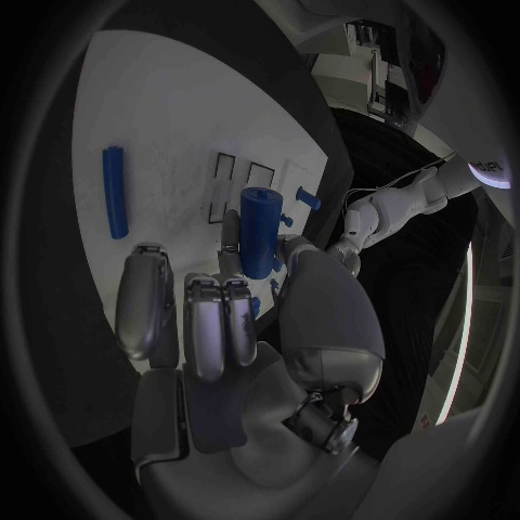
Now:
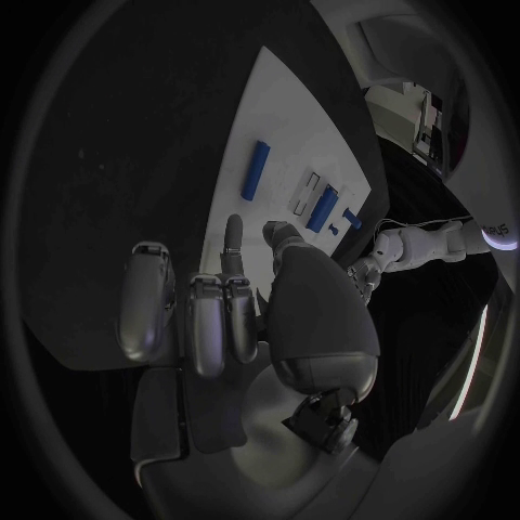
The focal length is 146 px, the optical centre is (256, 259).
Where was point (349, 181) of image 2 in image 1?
[294, 153]
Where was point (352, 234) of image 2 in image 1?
[315, 218]
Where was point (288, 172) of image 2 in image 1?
[181, 167]
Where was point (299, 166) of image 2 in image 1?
[198, 151]
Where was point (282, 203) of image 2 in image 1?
[188, 213]
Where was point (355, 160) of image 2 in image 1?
[297, 124]
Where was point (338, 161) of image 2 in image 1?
[268, 129]
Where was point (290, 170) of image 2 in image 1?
[184, 162]
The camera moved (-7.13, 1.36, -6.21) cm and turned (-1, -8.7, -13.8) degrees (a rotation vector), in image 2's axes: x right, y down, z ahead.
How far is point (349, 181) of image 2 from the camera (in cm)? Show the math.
In image 1: (294, 153)
Lens distortion: too large to triangulate
Depth: about 24.6 cm
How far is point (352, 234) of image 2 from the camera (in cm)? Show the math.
In image 1: (315, 218)
Lens distortion: too large to triangulate
Depth: about 43.5 cm
